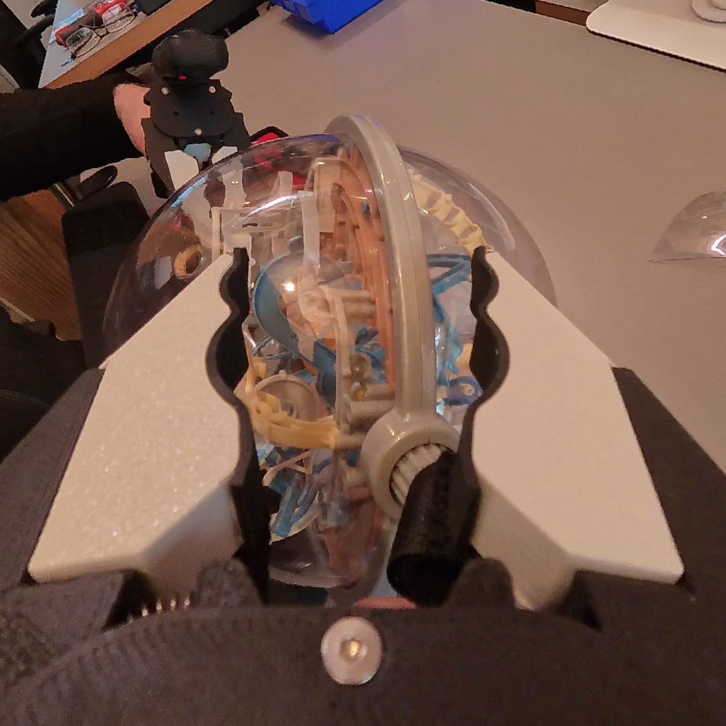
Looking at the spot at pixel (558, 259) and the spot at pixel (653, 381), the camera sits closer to the spot at pixel (653, 381).
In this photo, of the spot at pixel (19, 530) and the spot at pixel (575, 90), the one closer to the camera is the spot at pixel (19, 530).
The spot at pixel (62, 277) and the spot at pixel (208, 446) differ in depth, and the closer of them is the spot at pixel (208, 446).
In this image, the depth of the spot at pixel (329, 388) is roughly 6.3in.
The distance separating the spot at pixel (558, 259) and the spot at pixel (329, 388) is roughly 9.3in.
